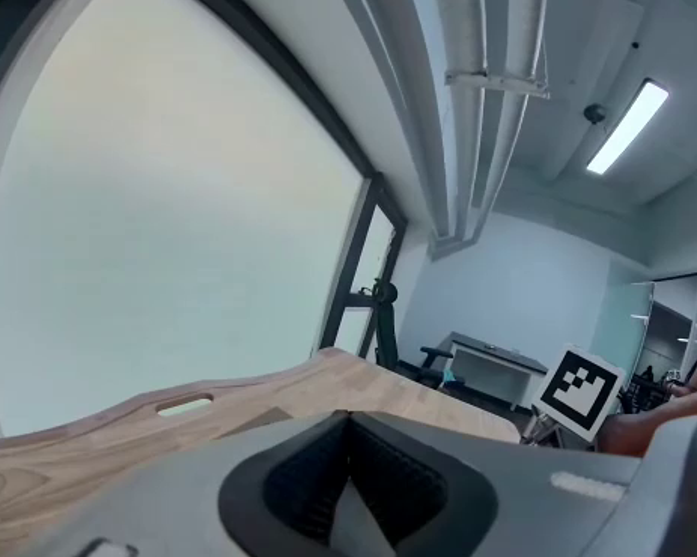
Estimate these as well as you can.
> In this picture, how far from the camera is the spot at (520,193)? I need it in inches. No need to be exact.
I'd say 107 in.
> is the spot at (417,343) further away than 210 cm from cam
yes
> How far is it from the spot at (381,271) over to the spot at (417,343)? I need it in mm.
It's about 1442 mm.
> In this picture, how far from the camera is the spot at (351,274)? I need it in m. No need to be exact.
The camera is 1.54 m from the spot at (351,274).
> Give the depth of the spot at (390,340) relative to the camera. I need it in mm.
Around 1447 mm.
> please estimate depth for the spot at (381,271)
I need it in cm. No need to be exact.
I'd say 226 cm.
